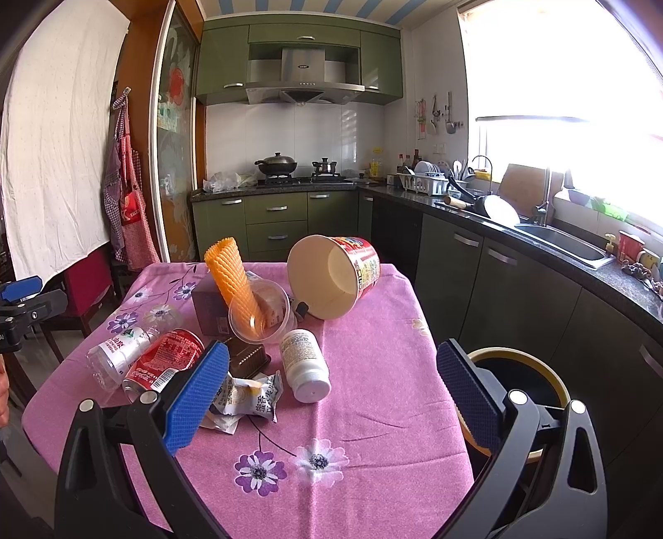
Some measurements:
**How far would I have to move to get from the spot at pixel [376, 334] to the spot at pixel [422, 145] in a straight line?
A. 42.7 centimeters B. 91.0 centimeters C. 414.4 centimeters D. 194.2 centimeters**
D

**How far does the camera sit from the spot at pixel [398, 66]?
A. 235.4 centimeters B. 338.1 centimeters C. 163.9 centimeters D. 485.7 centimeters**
C

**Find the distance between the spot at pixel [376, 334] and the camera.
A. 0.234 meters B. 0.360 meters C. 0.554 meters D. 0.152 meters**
B

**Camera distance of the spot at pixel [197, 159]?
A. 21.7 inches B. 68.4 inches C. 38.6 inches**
B

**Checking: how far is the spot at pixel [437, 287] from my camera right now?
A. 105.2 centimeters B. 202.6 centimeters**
A

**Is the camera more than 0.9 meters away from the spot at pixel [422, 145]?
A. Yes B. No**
A

